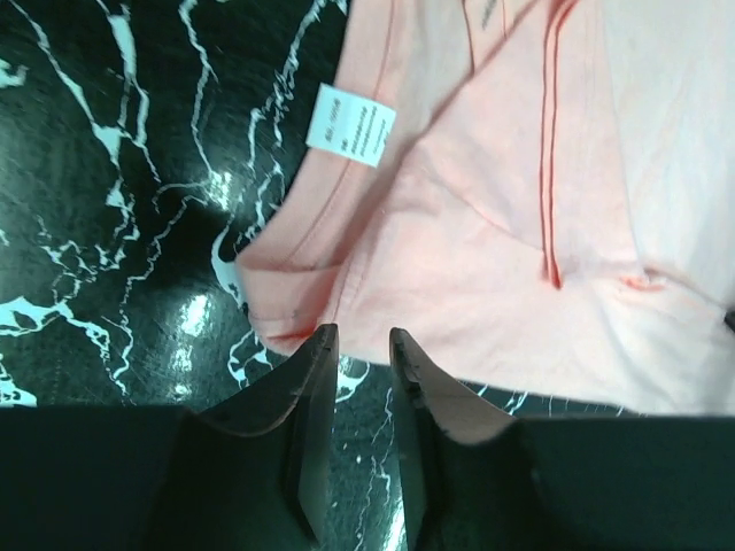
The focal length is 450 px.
Seen from the camera, the white label located at (350, 125) lies at a depth of 189 millimetres.
For the spot at (154, 124) versus the spot at (372, 434), the deeper object is the spot at (372, 434).
The distance between the lens and the spot at (64, 225) is 151 millimetres.
From the viewpoint, the spot at (195, 402) is farther than the spot at (33, 183) by approximately 50 millimetres.
The picture puts the spot at (190, 332) at a depth of 183 millimetres.
The camera is separated from the spot at (337, 131) by 187 millimetres.
